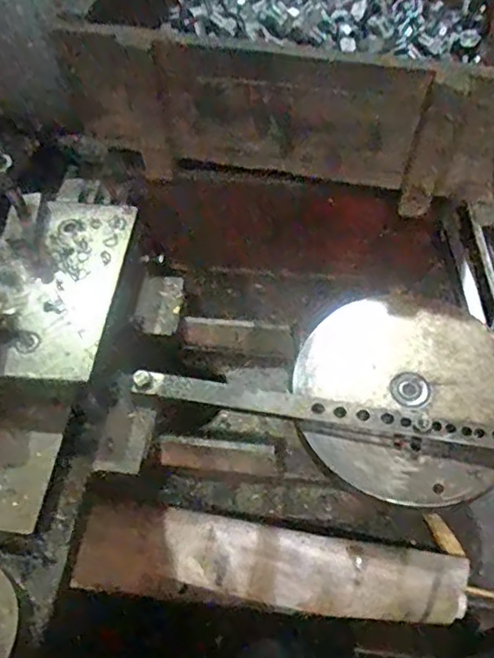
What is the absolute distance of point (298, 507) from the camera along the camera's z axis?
1.904ft

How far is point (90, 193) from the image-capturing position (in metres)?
0.59

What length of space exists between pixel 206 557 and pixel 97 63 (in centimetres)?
45.4

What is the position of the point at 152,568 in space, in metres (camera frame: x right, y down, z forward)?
(-0.089, 0.226, 0.551)

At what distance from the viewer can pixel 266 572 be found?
537 millimetres

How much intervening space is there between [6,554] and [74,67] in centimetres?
41.6

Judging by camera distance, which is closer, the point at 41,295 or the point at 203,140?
the point at 41,295

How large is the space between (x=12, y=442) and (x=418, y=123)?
1.363 feet

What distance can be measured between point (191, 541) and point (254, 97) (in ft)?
1.31

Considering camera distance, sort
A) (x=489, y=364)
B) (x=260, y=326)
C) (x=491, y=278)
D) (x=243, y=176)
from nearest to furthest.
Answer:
(x=489, y=364), (x=260, y=326), (x=243, y=176), (x=491, y=278)

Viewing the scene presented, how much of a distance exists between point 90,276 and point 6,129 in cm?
31.8

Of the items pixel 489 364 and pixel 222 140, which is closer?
pixel 489 364

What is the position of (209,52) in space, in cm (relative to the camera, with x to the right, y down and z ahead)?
(-3.0, -22.1, 49.9)

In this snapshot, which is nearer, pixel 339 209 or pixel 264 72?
pixel 264 72

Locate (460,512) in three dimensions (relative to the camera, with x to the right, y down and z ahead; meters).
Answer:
(0.202, 0.174, 0.552)

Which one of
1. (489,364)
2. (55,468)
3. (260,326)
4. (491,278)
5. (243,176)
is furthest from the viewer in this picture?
(491,278)

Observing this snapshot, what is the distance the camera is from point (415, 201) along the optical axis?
1.835ft

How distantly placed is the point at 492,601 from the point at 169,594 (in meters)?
0.30

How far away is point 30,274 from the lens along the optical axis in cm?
50.9

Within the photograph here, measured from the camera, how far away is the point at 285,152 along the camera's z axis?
577mm

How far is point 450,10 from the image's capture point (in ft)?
2.20

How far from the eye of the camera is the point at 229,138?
56.9 centimetres

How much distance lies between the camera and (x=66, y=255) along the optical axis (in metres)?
0.52
